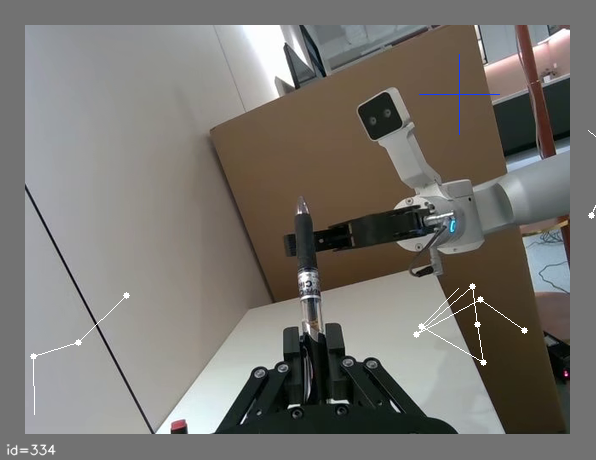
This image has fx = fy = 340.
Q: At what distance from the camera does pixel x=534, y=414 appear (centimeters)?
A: ~94.6 centimetres.
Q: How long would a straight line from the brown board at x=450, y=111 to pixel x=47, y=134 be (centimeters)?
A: ~82.7 centimetres.
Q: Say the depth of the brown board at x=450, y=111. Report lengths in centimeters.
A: ~81.7 centimetres.
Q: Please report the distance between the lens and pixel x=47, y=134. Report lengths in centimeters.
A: ~50.0 centimetres.
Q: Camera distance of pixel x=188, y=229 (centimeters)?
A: ~76.7 centimetres.
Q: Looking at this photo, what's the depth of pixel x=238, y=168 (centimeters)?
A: ~98.1 centimetres.
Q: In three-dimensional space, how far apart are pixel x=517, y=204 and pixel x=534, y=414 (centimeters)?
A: ~88.4 centimetres.
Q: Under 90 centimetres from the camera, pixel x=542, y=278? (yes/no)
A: No.
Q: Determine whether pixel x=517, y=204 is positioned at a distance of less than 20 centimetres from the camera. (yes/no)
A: No.
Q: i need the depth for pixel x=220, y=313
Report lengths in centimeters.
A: ~79.3 centimetres.
